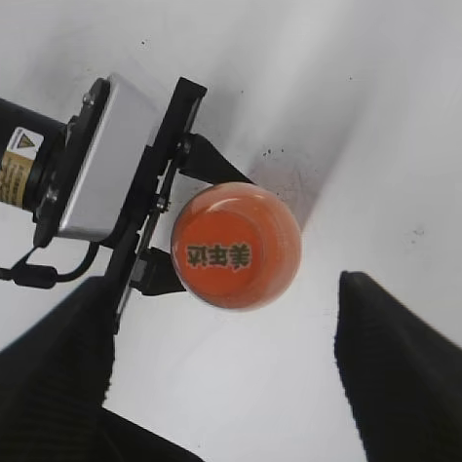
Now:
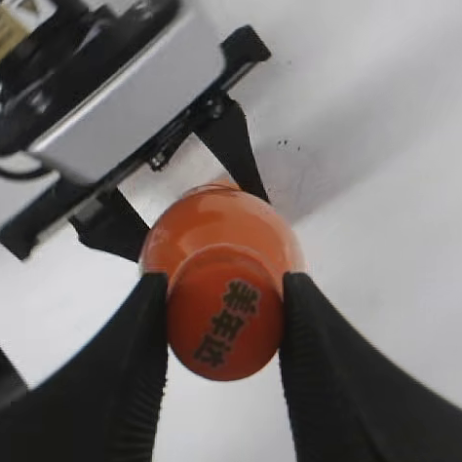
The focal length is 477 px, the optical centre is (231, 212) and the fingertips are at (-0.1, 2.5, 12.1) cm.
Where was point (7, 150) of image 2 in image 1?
[47, 240]
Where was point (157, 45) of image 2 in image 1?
[104, 118]
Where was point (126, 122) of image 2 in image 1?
[111, 177]
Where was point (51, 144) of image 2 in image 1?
[69, 218]
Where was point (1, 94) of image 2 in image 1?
[34, 215]
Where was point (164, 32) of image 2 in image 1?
[105, 108]
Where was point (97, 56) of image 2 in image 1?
[74, 145]
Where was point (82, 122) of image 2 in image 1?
[81, 192]
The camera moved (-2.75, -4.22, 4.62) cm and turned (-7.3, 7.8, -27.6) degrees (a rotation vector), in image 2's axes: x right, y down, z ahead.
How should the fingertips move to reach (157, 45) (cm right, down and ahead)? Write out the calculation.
Same point in image 1: (104, 118)
Lens distortion: small
Without the rotation = (104, 118) rotated by (7.3, -7.8, 27.6) degrees = (106, -19)
Disparity in y = -19 - 45 = -64 px
Pixels from centre = -19 - 212 = -231 px
Depth = (focal length · move down - pixels from centre · move ahead) / disparity = (477 · (-4.22) - (-231) · 4.62) / (-64) = (-2012.94 - (-1067.22)) / (-64) = -945.72 / (-64) = 14.8 cm
Right of the camera = (x - centre x) · depth / focal length = (157 - 231) · 14.8 / 477 = -2.3 cm
Down from the camera = (y - centre y) · depth / focal length = (45 - 212) · 14.8 / 477 = -5.2 cm
From the fingertips = (right, down, depth) - fingertips = (-2.3, -5.2, 14.8) - (-0.1, 2.5, 12.1) = (-2.2, -7.7, 2.7) cm
Between the fingers? no
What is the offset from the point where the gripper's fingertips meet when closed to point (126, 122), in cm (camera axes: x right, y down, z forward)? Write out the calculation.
Same point in image 1: (111, 177)
Lens distortion: small
Without the rotation = (111, 177) rotated by (7.3, -7.8, 27.6) degrees = (85, 43)
Disparity in y = 43 - 122 = -79 px
Pixels from centre = 43 - 212 = -169 px
Depth = (focal length · move down - pixels from centre · move ahead) / disparity = (477 · (-4.22) - (-169) · 4.62) / (-79) = (-2012.94 - (-780.78)) / (-79) = -1232.16 / (-79) = 15.6 cm
Right of the camera = (x - centre x) · depth / focal length = (126 - 231) · 15.6 / 477 = -3.4 cm
Down from the camera = (y - centre y) · depth / focal length = (122 - 212) · 15.6 / 477 = -2.9 cm
From the fingertips = (right, down, depth) - fingertips = (-3.4, -2.9, 15.6) - (-0.1, 2.5, 12.1) = (-3.3, -5.4, 3.5) cm
Between the fingers? no
